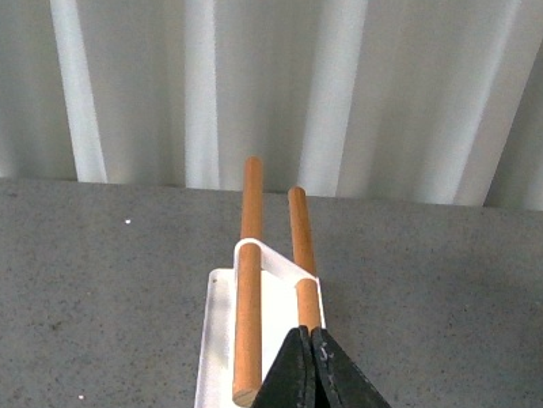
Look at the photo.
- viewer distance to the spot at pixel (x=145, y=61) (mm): 625
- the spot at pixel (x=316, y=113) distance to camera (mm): 637
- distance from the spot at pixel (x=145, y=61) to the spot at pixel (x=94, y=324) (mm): 312
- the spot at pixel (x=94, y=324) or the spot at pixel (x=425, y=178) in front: spot at pixel (x=94, y=324)
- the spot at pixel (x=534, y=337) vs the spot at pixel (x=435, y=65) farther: spot at pixel (x=435, y=65)
